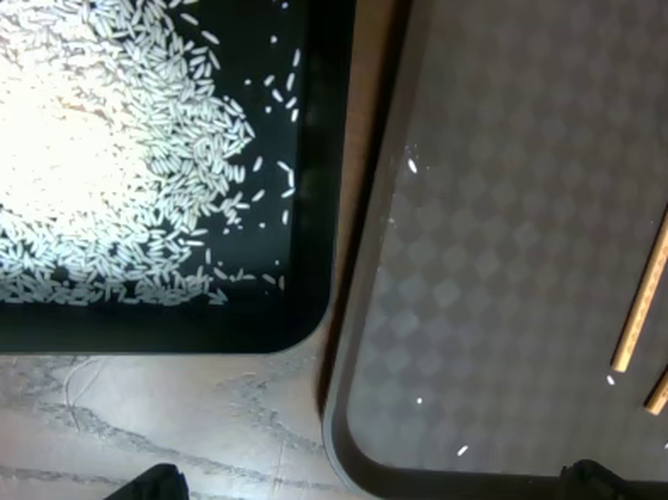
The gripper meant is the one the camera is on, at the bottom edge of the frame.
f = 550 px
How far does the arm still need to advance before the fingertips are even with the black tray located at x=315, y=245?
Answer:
Roughly 5.6 in.
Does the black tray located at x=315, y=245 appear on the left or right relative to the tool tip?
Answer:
For the black tray located at x=315, y=245, it's left.
